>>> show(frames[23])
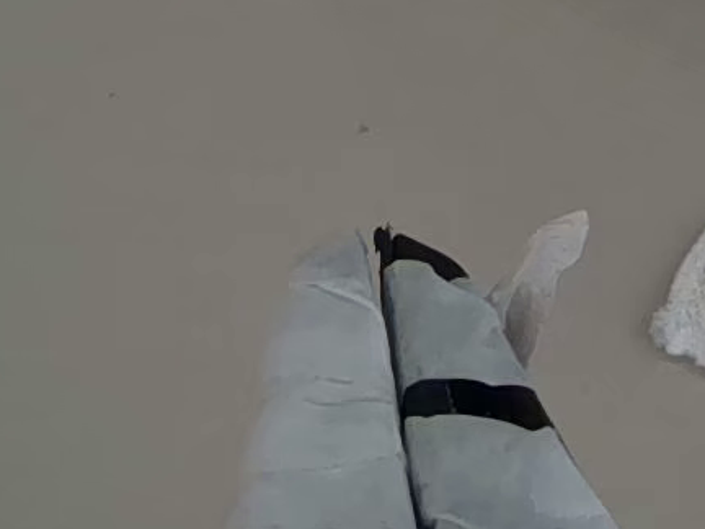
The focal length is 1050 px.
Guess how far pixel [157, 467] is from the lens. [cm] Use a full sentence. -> Pixel [157, 467] sits 22.9 cm from the camera.
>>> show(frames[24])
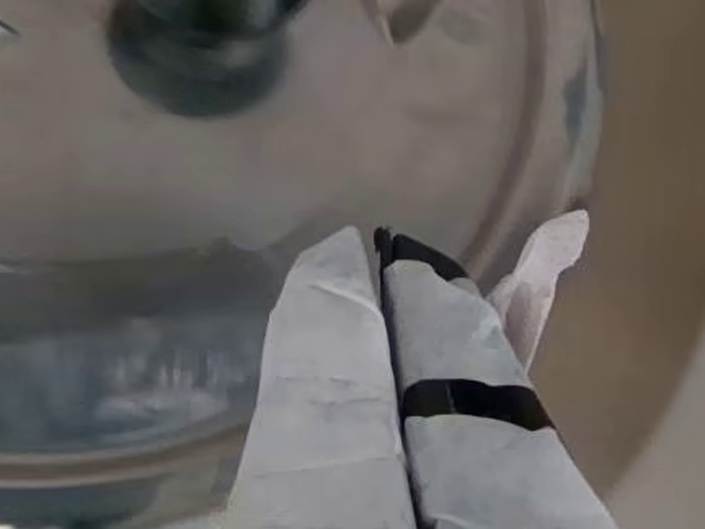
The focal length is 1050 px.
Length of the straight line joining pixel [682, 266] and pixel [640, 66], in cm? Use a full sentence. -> The estimated distance from pixel [640, 66] to pixel [682, 266] is 4.8 cm.
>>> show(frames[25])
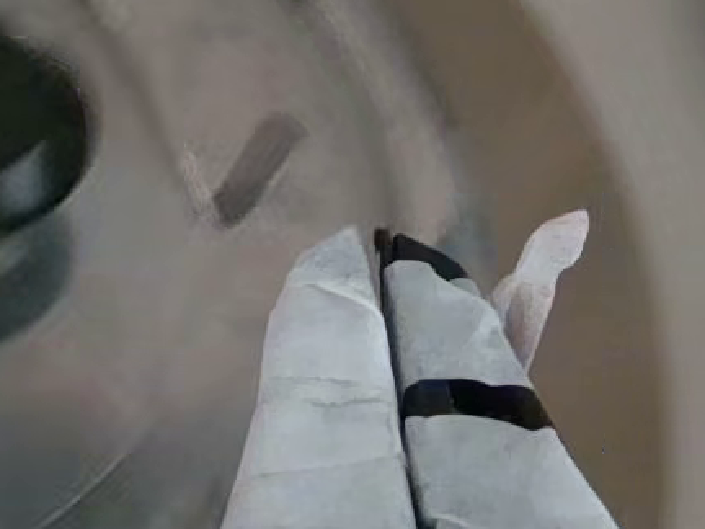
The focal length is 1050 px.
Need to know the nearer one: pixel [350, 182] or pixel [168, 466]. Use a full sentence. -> The nearer to the camera, of pixel [350, 182] and pixel [168, 466], is pixel [168, 466].
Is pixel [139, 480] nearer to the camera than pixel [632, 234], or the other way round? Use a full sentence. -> Of the two, pixel [632, 234] and pixel [139, 480], the one nearest the camera is pixel [139, 480].
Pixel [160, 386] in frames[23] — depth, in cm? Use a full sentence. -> Pixel [160, 386] in frames[23] has a depth from the camera of 23.6 cm.
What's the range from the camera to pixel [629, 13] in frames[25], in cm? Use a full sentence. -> The distance between the lens and pixel [629, 13] in frames[25] is 23.8 cm.
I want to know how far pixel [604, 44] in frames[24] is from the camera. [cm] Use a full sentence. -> The depth of pixel [604, 44] in frames[24] is 24.4 cm.
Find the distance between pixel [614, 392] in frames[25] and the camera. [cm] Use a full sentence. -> Pixel [614, 392] in frames[25] has a depth from the camera of 17.7 cm.
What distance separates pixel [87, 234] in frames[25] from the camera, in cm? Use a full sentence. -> Relative to the camera, pixel [87, 234] in frames[25] sits at a depth of 16.9 cm.
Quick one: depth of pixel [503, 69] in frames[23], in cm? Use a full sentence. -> The distance from the camera to pixel [503, 69] in frames[23] is 26.4 cm.
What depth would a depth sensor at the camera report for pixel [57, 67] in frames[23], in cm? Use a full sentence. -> Pixel [57, 67] in frames[23] has a depth from the camera of 26.8 cm.
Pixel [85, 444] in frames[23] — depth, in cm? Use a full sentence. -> The distance between the lens and pixel [85, 444] in frames[23] is 23.2 cm.
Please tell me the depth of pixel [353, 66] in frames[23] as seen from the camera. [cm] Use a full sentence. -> The z-distance from the camera to pixel [353, 66] in frames[23] is 26.5 cm.
